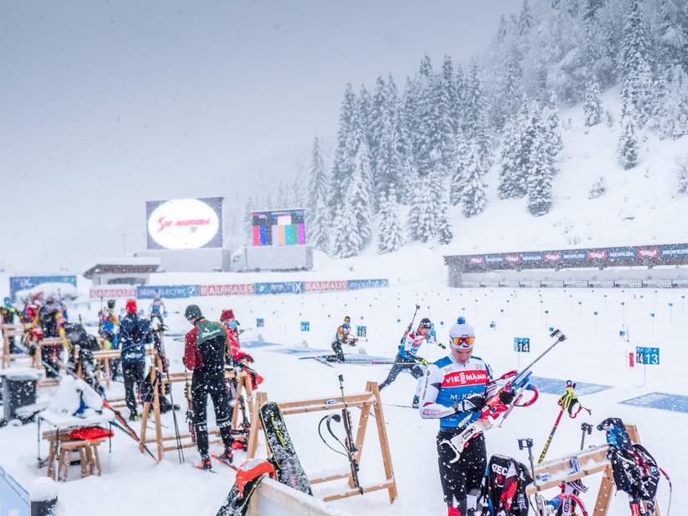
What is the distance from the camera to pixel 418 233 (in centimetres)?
6211

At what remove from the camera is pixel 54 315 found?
11543 mm

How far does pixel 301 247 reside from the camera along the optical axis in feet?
190

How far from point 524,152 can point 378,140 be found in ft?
72.1

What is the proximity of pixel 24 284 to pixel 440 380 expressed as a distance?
1766 inches

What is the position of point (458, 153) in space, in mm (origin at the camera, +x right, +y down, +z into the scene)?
(15735, -14414, 72255)

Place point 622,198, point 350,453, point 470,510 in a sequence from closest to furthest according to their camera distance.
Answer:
1. point 470,510
2. point 350,453
3. point 622,198

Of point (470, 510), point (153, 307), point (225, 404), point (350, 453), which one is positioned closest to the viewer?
point (470, 510)

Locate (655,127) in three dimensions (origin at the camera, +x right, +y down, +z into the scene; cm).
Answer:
(3697, -1547, 6323)

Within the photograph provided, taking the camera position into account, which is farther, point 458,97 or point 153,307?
point 458,97

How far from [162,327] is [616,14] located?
292ft

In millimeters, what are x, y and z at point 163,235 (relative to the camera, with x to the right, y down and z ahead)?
(-20289, -2525, 56884)

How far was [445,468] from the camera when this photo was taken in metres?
4.51

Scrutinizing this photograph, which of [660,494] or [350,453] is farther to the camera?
[350,453]

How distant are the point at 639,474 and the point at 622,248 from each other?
37578 millimetres

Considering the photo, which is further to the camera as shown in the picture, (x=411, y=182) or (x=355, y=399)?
(x=411, y=182)

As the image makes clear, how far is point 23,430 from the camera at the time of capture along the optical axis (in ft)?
28.6

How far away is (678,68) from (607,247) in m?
42.7

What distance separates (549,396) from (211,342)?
754 centimetres

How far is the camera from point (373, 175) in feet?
253

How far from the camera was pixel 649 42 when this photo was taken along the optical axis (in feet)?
226

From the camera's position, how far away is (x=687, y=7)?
69300mm

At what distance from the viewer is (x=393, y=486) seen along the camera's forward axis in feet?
18.9
